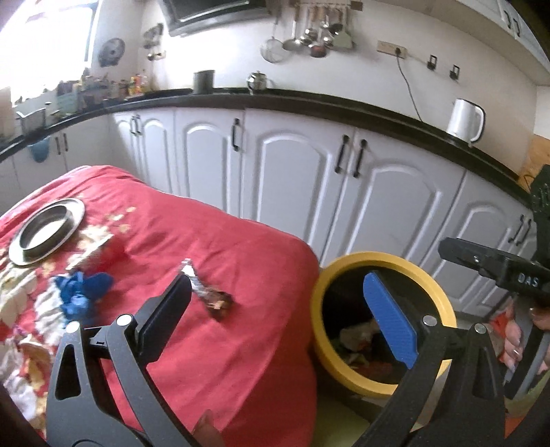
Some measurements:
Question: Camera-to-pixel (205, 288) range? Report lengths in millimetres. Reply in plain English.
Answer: 196 millimeters.

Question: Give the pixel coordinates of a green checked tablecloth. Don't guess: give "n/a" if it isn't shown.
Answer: n/a

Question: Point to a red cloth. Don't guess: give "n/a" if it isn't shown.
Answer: (240, 261)

